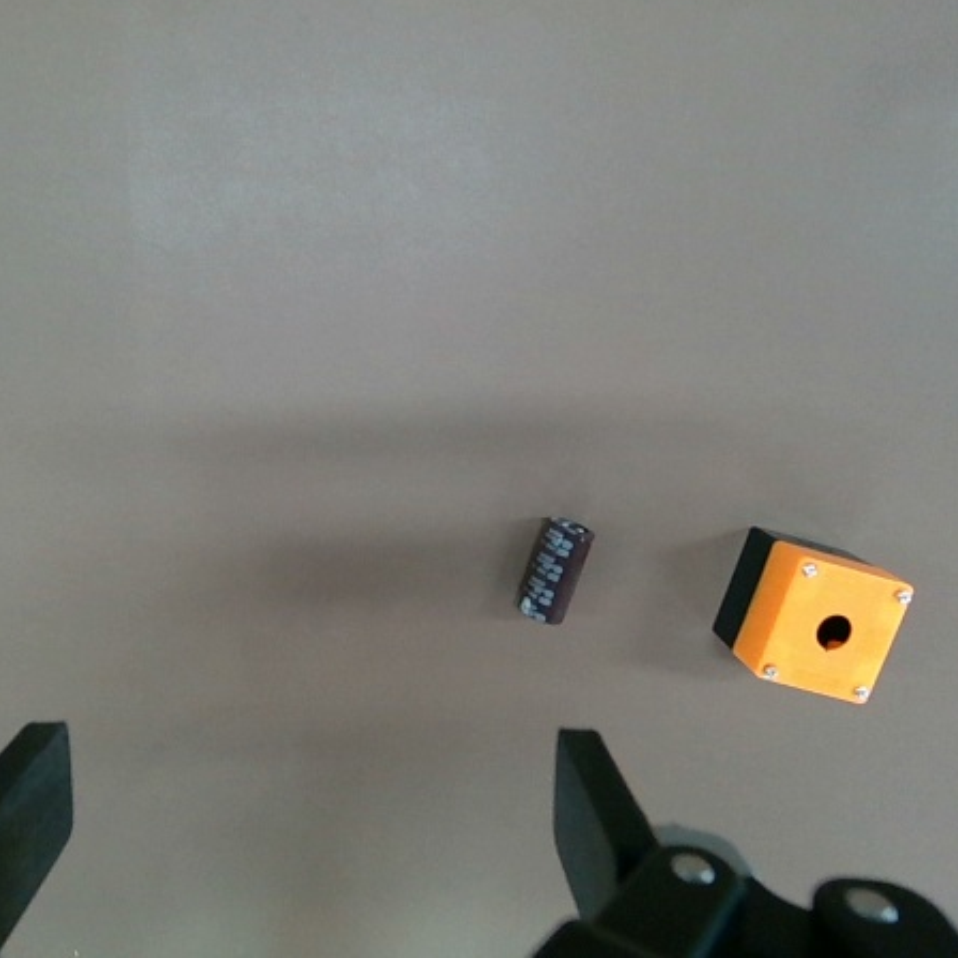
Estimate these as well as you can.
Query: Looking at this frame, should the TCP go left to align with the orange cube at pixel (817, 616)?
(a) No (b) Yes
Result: a
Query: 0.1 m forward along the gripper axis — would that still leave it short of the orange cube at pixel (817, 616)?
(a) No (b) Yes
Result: b
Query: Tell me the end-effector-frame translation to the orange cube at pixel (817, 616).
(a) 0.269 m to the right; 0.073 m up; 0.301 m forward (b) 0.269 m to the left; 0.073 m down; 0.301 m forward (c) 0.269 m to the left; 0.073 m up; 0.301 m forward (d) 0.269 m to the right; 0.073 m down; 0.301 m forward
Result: d
